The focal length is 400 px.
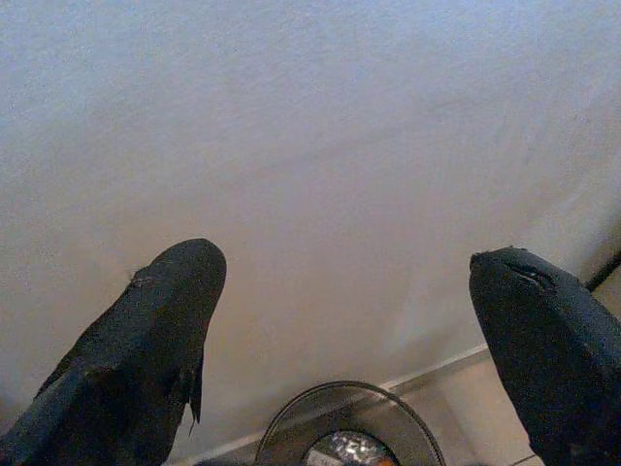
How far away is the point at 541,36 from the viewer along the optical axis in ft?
0.809

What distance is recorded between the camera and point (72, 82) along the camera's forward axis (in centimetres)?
16.1

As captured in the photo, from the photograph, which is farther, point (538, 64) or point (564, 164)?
point (564, 164)

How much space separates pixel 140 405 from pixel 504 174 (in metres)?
0.357

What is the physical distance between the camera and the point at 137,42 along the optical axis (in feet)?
0.525

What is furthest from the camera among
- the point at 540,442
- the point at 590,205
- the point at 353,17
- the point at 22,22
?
the point at 590,205

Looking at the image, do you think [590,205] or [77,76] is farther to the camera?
[590,205]

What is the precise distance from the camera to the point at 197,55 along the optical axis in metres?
0.173

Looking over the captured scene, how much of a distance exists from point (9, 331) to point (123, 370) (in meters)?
0.261

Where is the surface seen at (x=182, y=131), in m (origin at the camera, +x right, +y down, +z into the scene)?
(-0.065, -0.051, 0.197)

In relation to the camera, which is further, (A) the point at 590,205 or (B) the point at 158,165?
(A) the point at 590,205

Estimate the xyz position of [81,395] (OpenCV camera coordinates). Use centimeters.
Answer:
(-3.3, 2.3, 5.6)

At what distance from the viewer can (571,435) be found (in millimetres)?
66

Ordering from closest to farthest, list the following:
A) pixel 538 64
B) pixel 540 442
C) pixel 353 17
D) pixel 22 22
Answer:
pixel 540 442 → pixel 22 22 → pixel 353 17 → pixel 538 64

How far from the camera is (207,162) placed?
216 mm

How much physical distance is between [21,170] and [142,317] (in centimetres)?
16.0

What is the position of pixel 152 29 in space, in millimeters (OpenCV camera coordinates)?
(-65, -82, 159)

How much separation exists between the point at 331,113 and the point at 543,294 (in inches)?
6.88

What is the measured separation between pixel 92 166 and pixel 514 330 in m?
0.193

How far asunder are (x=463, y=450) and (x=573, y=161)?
2.010ft

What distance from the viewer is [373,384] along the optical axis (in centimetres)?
73.5

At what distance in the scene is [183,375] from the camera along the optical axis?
0.253 ft

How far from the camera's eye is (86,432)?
5.6cm
